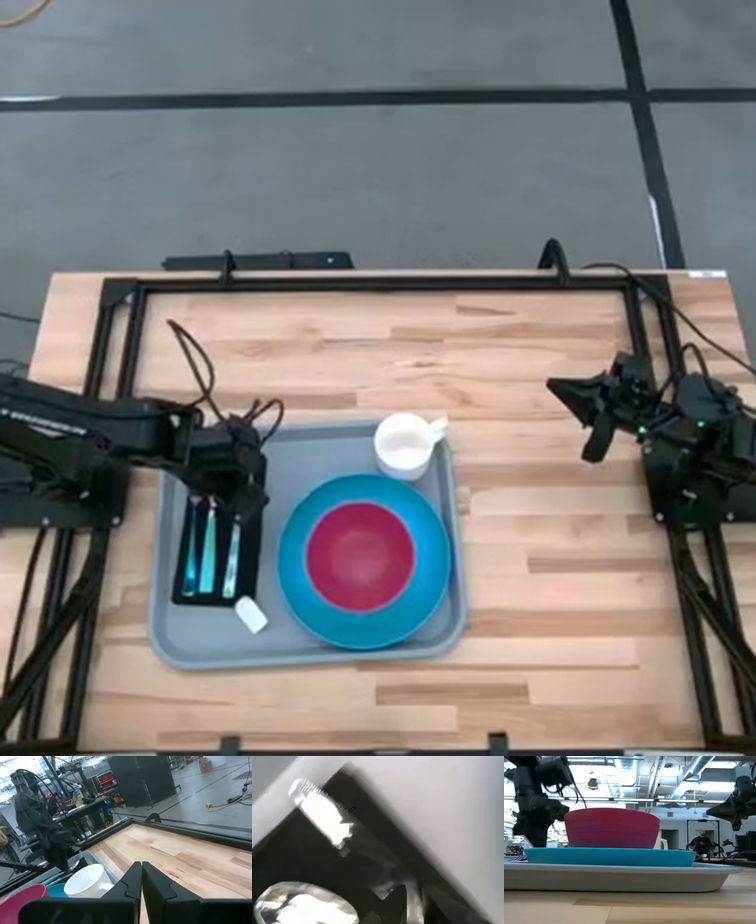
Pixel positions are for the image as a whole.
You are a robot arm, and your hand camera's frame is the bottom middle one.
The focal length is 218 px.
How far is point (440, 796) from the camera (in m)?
0.138
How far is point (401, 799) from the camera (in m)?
0.133
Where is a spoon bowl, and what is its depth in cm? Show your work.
Position in the image: (305, 908)
Opposite edges: (253, 908), (353, 907)
Size in the image = sqrt((353 - 253)^2 + (908 - 907)^2) = 100 px
Real size: about 5.1 cm
Distance from the camera = focal length * real size / size in the image = 218 * 5.1 / 100 = 11.1 cm
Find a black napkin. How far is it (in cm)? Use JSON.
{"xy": [281, 861], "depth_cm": 11.8}
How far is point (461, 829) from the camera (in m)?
0.145
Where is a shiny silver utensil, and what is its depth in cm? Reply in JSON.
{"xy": [326, 818], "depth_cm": 11.7}
